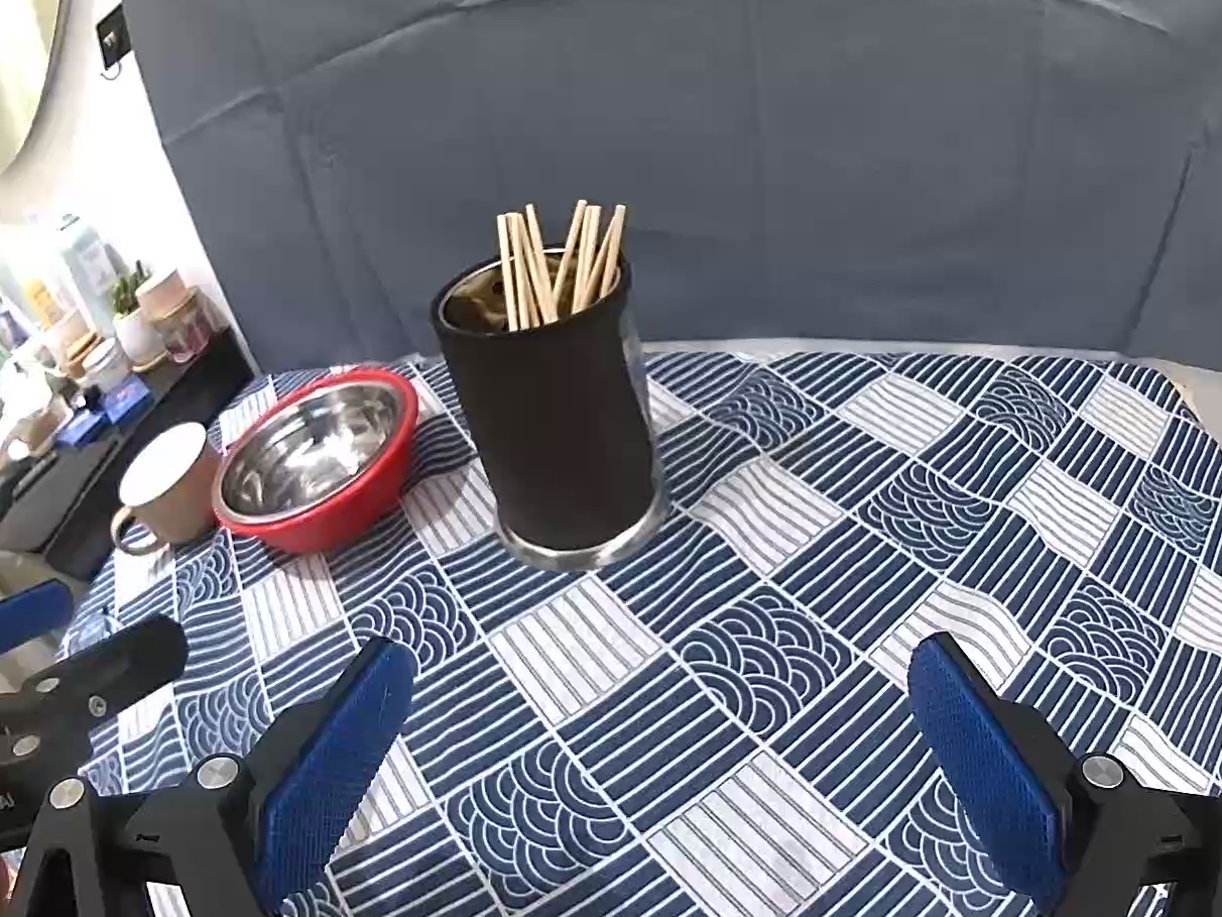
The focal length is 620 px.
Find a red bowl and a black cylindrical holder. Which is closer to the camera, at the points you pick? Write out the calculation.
Red bowl: at (348, 508), depth ≈ 36.6 cm
Black cylindrical holder: at (555, 399), depth ≈ 30.0 cm
Compare the depths: 30.0 < 36.6
Closer to the camera: black cylindrical holder
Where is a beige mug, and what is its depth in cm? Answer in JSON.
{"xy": [162, 490], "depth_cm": 38.0}
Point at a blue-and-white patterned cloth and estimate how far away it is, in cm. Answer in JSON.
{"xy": [661, 836], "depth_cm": 24.8}
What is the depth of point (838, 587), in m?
0.338
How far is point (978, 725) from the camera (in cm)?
8.5
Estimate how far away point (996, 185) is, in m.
0.376
